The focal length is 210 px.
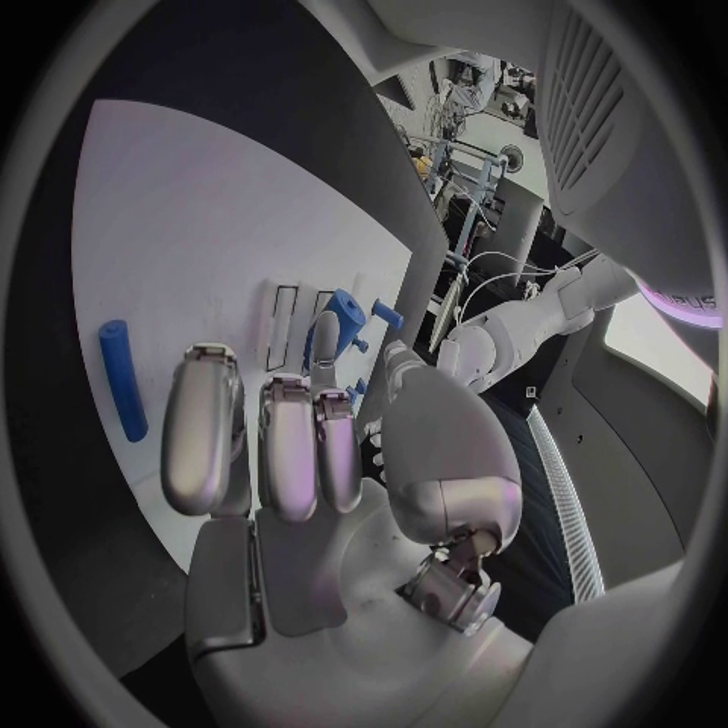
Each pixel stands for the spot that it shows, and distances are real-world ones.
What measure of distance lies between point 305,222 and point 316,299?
0.159 feet

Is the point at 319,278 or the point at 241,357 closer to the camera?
the point at 241,357

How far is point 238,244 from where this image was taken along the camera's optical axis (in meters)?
0.098

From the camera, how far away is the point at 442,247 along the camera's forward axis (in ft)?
1.733

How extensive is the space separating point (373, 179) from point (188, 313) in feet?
0.613

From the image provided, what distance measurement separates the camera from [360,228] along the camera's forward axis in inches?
7.37

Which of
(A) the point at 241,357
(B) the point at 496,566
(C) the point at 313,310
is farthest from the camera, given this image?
(B) the point at 496,566

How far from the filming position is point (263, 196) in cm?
9.7

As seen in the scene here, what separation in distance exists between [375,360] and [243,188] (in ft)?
1.102

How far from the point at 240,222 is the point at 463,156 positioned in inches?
111.63

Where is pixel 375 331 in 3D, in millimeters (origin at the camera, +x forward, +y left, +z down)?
(328, -26, -42)

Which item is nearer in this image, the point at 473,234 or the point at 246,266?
the point at 246,266

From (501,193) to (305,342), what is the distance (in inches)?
62.26

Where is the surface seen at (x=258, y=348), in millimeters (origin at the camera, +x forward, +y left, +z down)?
(143, 76, -9)

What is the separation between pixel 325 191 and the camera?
0.133 m

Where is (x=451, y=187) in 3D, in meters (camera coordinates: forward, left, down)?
(1.282, -0.724, -1.110)

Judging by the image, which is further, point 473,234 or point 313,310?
point 473,234

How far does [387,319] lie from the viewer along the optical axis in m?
0.263

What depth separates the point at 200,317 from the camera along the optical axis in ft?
0.312

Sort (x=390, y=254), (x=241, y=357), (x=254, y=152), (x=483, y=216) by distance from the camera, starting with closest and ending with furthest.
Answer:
(x=254, y=152) → (x=241, y=357) → (x=390, y=254) → (x=483, y=216)

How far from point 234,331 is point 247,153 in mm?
87

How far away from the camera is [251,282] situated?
0.116 metres

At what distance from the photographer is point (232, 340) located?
0.120 m
